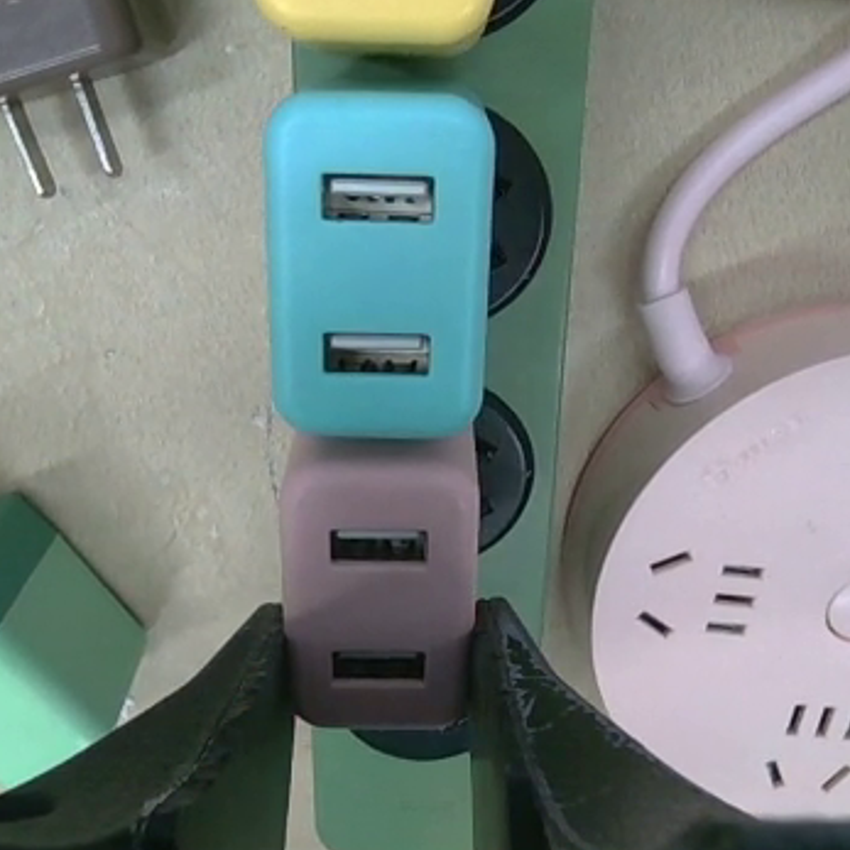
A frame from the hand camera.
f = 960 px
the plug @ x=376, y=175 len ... 0.04 meters
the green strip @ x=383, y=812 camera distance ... 0.20 meters
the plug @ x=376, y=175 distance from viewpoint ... 0.10 meters
